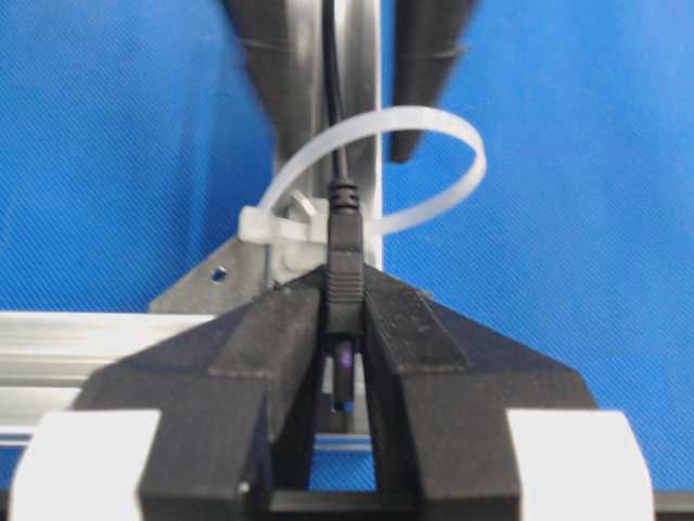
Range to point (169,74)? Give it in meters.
0.228 meters
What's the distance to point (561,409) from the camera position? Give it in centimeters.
6.9 centimeters
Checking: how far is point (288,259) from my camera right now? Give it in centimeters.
17.1 centimeters
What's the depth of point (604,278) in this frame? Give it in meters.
0.207 meters
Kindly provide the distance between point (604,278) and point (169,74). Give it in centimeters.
15.3 centimeters
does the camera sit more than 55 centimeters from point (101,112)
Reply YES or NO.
NO
